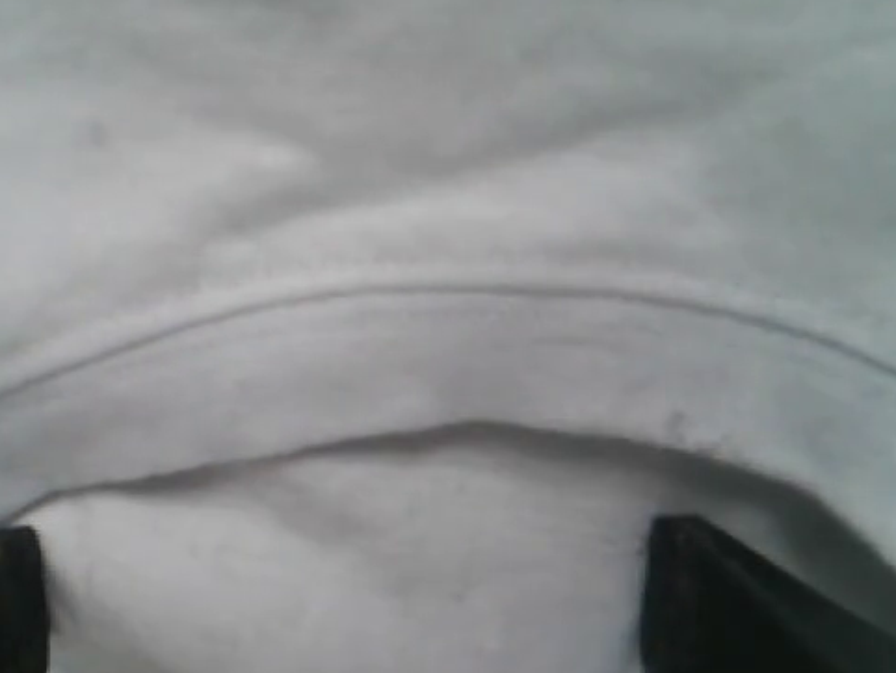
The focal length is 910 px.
Is the fingertip distance to the ribbed collar at (357,359) shorter than 1 cm? Return a boolean.
=> false
